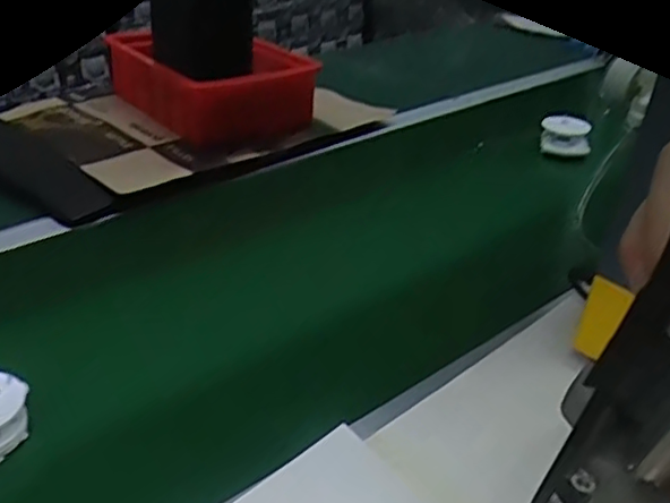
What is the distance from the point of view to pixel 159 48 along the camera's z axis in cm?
101.4

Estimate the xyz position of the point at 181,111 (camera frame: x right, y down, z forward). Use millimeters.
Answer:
(-201, -183, 923)

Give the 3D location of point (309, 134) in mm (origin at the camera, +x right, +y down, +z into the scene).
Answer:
(-36, -166, 1010)

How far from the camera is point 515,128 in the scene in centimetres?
102.5

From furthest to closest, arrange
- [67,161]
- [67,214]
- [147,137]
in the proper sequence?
[147,137] > [67,161] > [67,214]

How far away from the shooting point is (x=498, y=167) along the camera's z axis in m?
1.059

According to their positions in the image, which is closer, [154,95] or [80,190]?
[80,190]

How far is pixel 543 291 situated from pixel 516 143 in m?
0.213

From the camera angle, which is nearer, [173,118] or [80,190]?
[80,190]

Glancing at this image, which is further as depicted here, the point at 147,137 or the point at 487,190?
the point at 487,190

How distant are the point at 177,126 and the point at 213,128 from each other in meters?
0.063

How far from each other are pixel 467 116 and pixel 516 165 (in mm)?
101

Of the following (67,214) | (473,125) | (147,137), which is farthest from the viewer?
(473,125)

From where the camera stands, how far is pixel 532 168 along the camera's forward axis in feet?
3.395

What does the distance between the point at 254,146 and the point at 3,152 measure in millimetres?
321

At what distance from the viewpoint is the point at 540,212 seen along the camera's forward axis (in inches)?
40.95

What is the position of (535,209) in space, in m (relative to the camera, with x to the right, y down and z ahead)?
(0.287, -0.061, 1.037)

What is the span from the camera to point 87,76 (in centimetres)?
215.3

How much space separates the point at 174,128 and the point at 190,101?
5.5cm

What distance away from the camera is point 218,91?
0.891 metres

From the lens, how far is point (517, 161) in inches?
41.02

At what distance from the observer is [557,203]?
1.027 m

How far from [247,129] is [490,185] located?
37.8 centimetres
